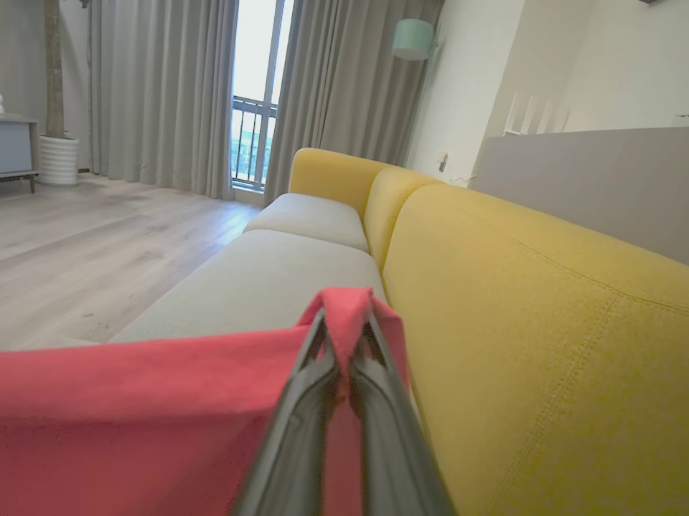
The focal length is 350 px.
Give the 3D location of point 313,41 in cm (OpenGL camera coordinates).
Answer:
(-26.7, 183.8, -313.1)

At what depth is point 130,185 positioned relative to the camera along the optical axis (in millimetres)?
3257

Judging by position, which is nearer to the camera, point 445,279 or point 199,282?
point 445,279

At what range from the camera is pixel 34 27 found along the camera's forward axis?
254.4 centimetres

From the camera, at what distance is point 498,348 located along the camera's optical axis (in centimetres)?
45.0

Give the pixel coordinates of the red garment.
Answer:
[59,422]

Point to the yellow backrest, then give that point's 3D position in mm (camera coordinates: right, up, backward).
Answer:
(563, 322), at (236, -70, -377)

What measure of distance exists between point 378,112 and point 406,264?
2.592 meters

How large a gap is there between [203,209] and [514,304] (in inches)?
113.94

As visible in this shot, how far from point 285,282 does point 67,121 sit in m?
3.256

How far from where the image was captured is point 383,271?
136.0 cm

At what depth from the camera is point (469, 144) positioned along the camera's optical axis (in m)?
1.685

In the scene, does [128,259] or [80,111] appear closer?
[128,259]

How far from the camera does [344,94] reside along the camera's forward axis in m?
3.237

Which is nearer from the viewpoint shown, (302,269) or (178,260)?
(302,269)

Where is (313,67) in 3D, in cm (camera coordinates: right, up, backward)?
(-27.2, 165.4, -318.3)

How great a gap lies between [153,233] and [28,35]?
186.6 cm

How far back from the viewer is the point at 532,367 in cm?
38.6

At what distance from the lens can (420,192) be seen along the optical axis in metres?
1.278
